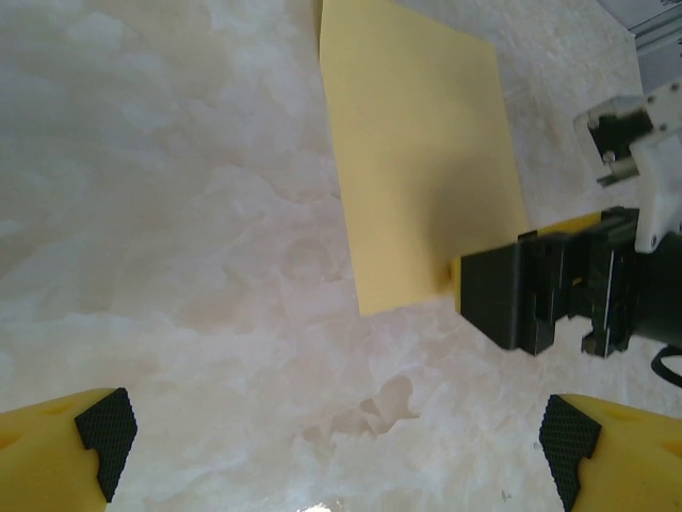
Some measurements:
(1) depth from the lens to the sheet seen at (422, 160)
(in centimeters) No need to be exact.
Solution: The depth is 28 centimeters.
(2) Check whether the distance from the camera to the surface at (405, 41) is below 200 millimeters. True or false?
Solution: false
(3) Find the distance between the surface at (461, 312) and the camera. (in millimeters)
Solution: Its depth is about 247 millimeters.
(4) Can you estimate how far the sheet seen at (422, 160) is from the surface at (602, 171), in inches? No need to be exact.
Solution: I'd say 4 inches.
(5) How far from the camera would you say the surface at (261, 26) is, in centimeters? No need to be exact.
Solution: Maybe 21 centimeters.
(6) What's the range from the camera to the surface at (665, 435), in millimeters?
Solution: Around 70 millimeters.
